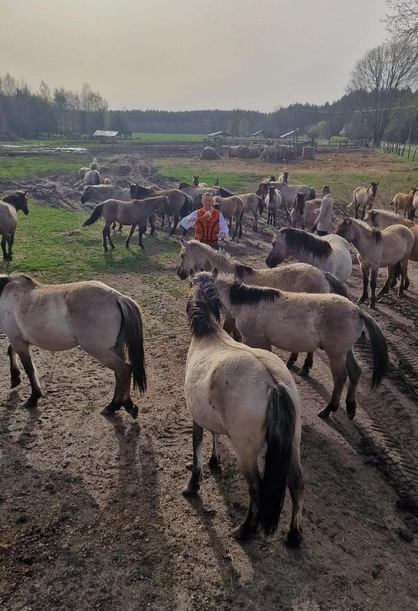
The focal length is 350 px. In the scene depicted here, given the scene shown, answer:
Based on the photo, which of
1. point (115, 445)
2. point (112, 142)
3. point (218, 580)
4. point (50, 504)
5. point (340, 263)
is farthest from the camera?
point (112, 142)

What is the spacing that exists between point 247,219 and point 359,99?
6320cm

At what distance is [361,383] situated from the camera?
5.53 m

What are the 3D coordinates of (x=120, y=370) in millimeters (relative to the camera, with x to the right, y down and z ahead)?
(-1148, 846, 4590)

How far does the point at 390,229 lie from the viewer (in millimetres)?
8773

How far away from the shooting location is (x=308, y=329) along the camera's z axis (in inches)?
176

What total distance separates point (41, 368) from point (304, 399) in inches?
163

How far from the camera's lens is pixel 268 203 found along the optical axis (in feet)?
52.5

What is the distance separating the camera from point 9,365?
5.70m

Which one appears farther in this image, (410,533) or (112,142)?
(112,142)

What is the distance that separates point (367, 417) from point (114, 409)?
3405mm

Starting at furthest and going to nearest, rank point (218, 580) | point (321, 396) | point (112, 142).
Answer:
point (112, 142) > point (321, 396) > point (218, 580)

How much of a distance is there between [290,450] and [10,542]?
253cm

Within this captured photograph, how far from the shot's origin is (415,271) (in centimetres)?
1058

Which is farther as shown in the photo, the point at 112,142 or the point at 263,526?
the point at 112,142

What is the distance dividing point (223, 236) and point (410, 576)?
19.7 ft

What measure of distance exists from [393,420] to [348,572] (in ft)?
7.63

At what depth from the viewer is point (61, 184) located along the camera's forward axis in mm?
22688

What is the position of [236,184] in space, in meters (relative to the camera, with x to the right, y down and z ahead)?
(1.79, -7.88, 23.09)

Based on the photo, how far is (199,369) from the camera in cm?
331

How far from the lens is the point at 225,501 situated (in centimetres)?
350

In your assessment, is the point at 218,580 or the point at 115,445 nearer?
the point at 218,580

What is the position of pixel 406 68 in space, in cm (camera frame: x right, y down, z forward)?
(1020, -1225, 1827)
